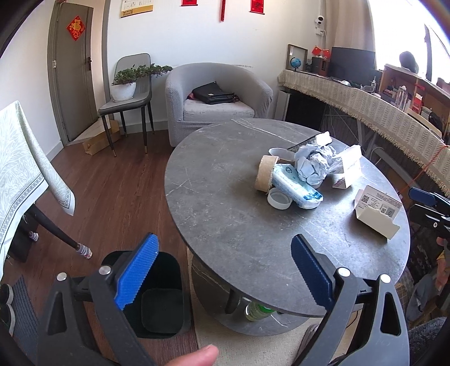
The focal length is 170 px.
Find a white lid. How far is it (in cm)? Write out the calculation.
Position in the image: (278, 198)
Opposite edges: (273, 207), (283, 193)
Span in pixels = √((283 − 273)² + (207 − 193)²) = 17 px
Real span ≈ 2.1 cm
Depth = focal length × real span / span in pixels = 170 × 2.1 / 17 = 21.0 cm
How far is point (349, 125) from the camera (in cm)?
119.2
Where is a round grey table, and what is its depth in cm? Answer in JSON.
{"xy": [219, 197], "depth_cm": 21.0}
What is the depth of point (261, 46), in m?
1.22
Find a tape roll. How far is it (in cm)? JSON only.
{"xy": [266, 172], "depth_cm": 20.3}
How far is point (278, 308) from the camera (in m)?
0.11
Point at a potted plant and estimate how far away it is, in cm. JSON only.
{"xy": [126, 93], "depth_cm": 104.6}
